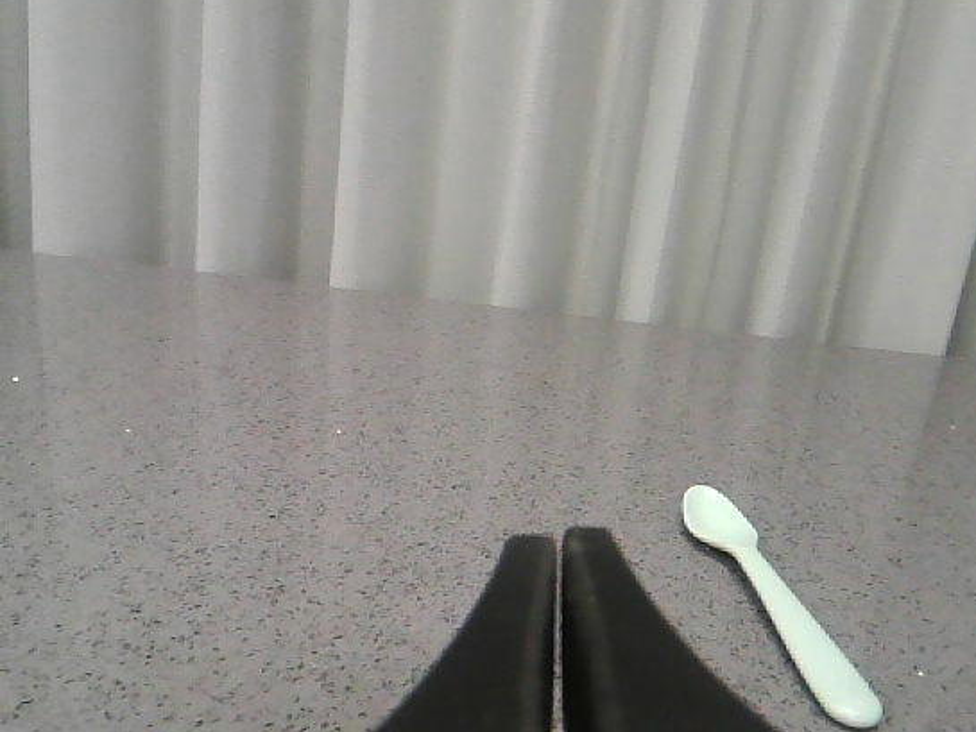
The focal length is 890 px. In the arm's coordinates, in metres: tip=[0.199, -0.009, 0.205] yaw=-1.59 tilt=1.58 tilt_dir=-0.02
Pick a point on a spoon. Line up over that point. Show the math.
Spoon: at (713, 519)
Where the gripper would land: below the picture
Offset right in the picture ≈ 0.097 m
Offset up in the picture ≈ 0.260 m
Picture right, in the arm's axes = (cos(yaw), sin(yaw)) = (cos(-1.59), sin(-1.59)) = (-0.019, -1.000)
Picture up, in the arm's axes = (-sin(yaw), cos(yaw)) = (1.000, -0.019)
Move = offset right · picture right + offset up · picture up = 0.097 · (-0.019, -1.000) + 0.260 · (1.000, -0.019) = (0.258, -0.102) m
New position = tip + move = (0.199, -0.009) + (0.258, -0.102) = (0.457, -0.111) m
Distance to move = √(0.258² + (-0.102)²) = 0.277 m
Lined up already (within 0.02 m)? 0.277 ≥ 0.02, so no
